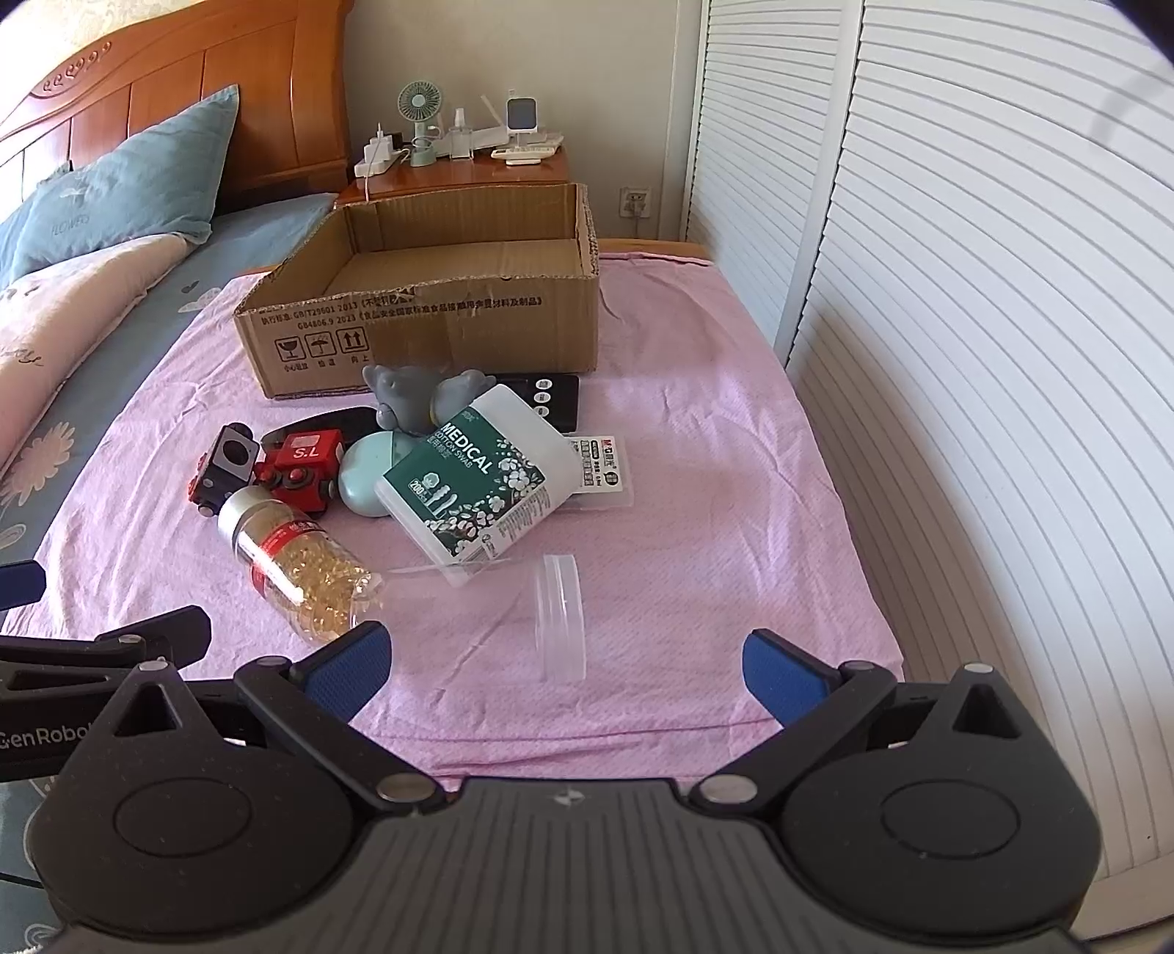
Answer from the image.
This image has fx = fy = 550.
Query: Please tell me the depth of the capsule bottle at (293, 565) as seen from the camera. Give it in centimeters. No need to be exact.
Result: 22 centimeters
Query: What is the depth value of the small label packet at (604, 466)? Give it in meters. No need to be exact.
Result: 0.30 meters
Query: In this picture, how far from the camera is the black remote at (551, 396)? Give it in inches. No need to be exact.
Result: 14 inches
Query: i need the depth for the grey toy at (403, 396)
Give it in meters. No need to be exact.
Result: 0.30 meters
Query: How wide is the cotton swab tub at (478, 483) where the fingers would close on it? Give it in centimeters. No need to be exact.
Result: 8 centimeters
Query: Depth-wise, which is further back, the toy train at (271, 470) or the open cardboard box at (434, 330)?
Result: The open cardboard box
